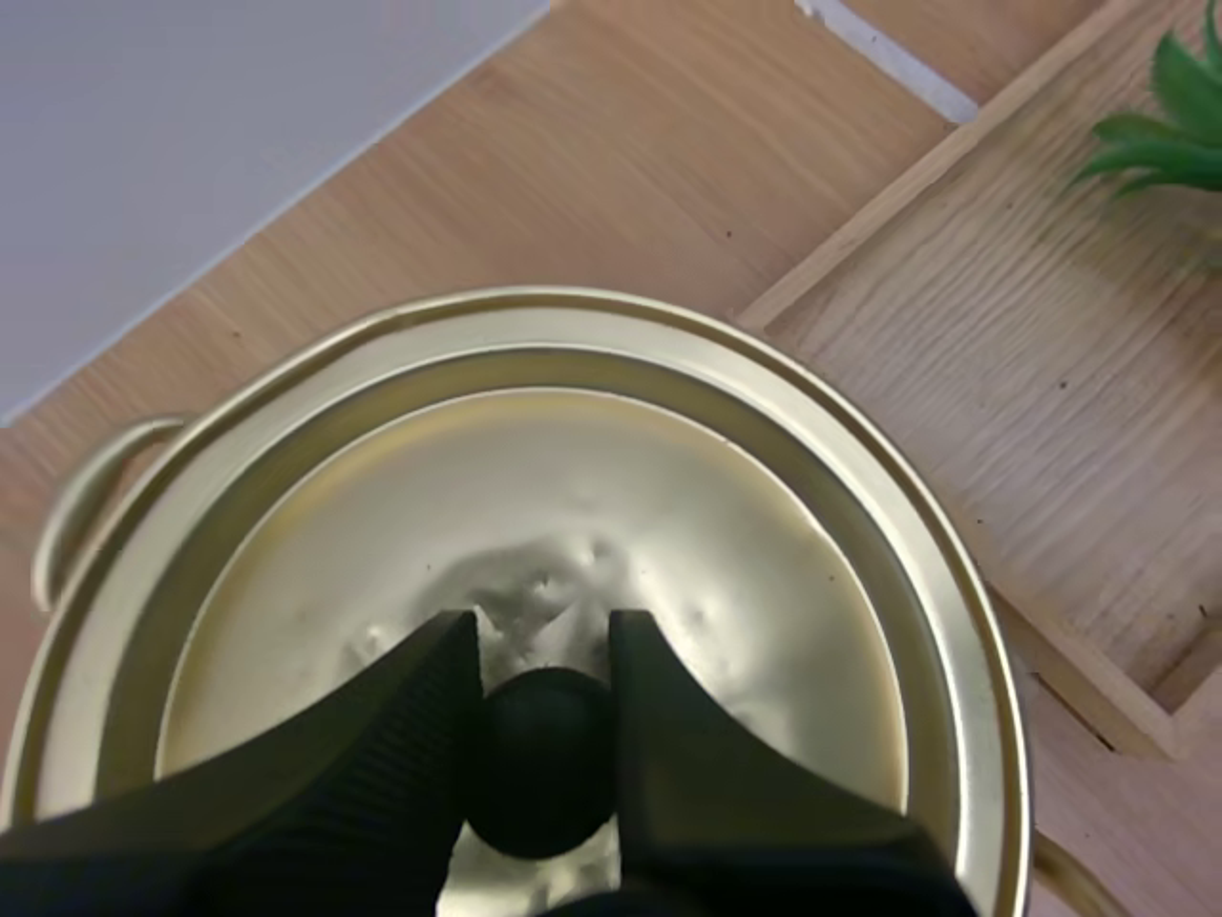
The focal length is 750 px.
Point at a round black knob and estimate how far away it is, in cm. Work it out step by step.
Position in the image: (545, 772)
Opposite edges: (540, 669), (540, 858)
Size in pixels = 858 - 669 = 189 px
Actual size ~ 2.8 cm
Distance = focal length * actual size / size in pixels = 750 * 2.8 / 189 = 11.1 cm
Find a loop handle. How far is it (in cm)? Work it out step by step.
Position in the image: (86, 501)
Opposite edges: (31, 584), (148, 421)
Size in pixels = sqrt((148 - 31)**2 + (584 - 421)**2) = 201 px
Actual size ~ 3.7 cm
Distance = focal length * actual size / size in pixels = 750 * 3.7 / 201 = 13.8 cm
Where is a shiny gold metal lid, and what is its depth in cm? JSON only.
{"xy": [573, 476], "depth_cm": 14.7}
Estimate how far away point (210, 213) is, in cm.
26.3
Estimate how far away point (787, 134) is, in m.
0.26
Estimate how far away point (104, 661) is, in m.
0.12
